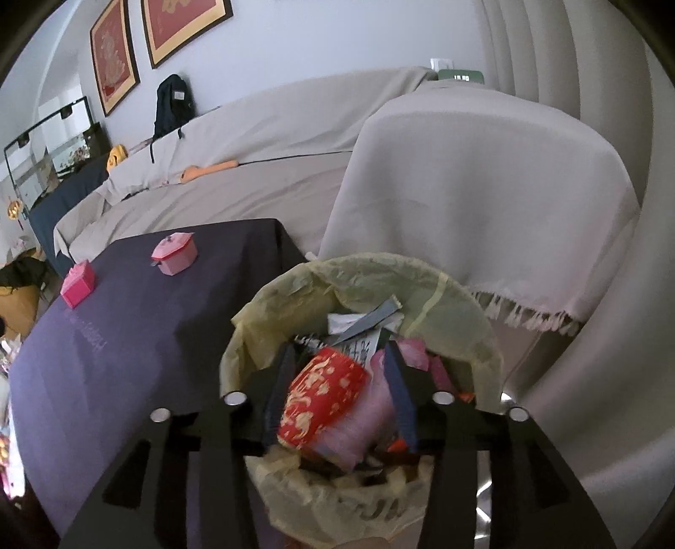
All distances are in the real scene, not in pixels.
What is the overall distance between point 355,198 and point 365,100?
65.4cm

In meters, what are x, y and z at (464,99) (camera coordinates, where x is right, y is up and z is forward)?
(0.135, 0.200, 0.206)

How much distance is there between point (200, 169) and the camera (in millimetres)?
1003

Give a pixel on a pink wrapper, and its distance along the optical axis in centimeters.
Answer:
[367, 417], 17.6 centimeters

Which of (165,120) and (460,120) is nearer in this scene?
(460,120)

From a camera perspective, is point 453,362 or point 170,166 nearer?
point 453,362

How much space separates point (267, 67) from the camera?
0.84 m

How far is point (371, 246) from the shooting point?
27.9 cm

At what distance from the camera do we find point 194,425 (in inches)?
2.63

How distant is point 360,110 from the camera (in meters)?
0.70

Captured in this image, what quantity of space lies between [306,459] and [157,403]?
13.9 centimetres

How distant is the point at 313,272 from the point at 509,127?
0.23 metres

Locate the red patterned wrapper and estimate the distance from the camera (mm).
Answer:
[322, 395], 179 mm

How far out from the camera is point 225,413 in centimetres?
6.8

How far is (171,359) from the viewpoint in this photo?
0.20 metres

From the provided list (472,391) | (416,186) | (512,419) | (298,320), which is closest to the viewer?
(512,419)

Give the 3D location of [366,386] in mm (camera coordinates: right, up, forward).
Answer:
(21, -80, 194)

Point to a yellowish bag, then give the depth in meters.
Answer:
(446, 295), 0.217 meters

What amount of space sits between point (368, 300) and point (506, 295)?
0.554 feet

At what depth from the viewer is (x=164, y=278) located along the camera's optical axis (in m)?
0.31
